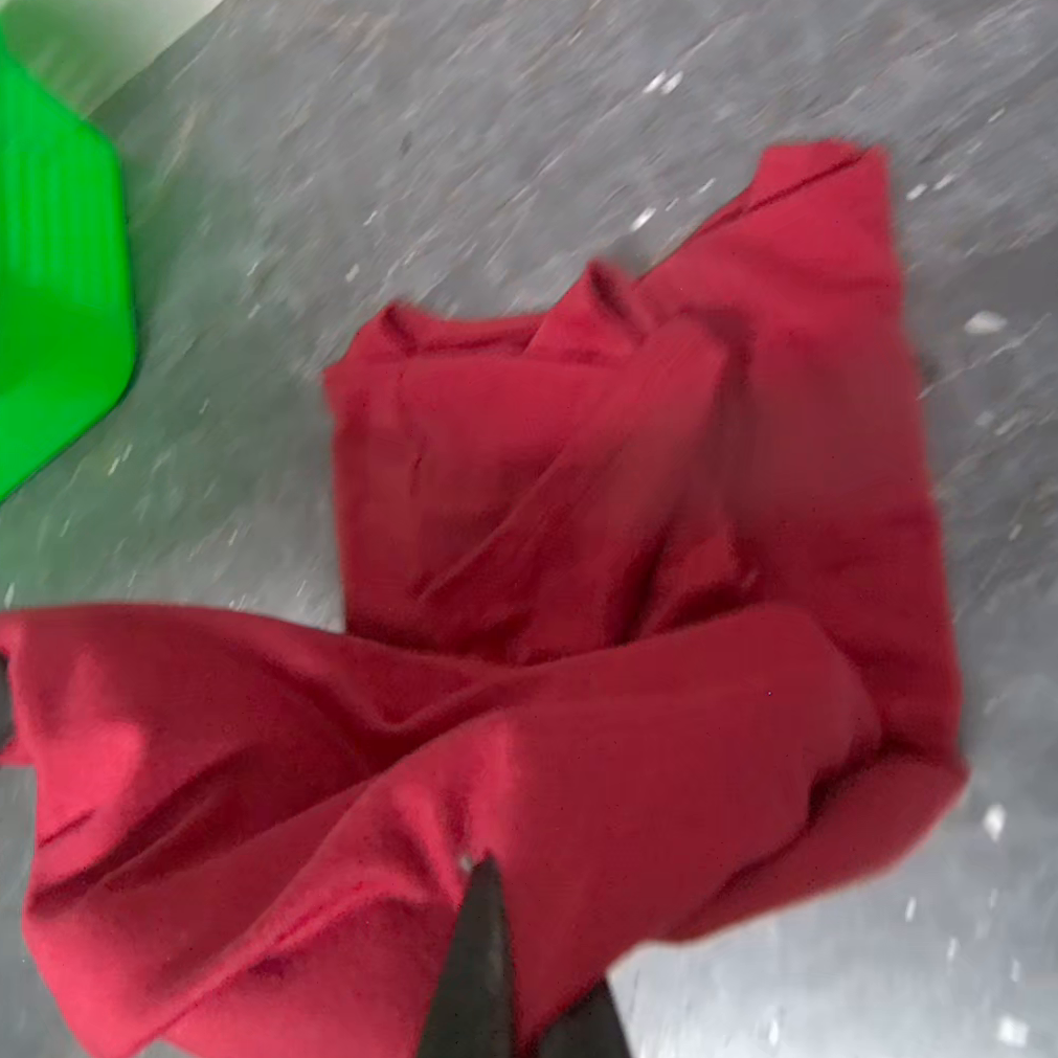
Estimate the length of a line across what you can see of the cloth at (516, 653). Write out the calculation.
Physical size ≈ 23.7 cm
Edges: (36, 852), (927, 484)
Size in pixels = sqrt((927 - 36)^2 + (852 - 484)^2) = 964 px
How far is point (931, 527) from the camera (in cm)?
20.5
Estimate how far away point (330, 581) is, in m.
0.32
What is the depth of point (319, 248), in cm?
36.4
